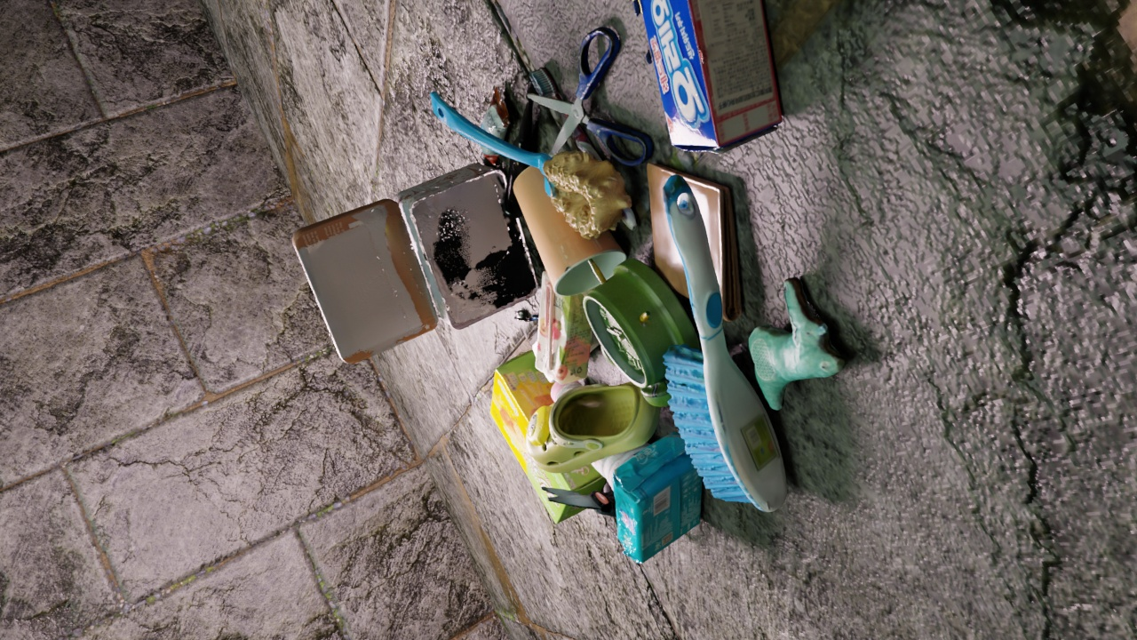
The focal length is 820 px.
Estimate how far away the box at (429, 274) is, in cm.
100.1
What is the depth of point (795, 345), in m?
0.58
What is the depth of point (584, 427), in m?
0.85
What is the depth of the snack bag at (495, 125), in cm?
92.4
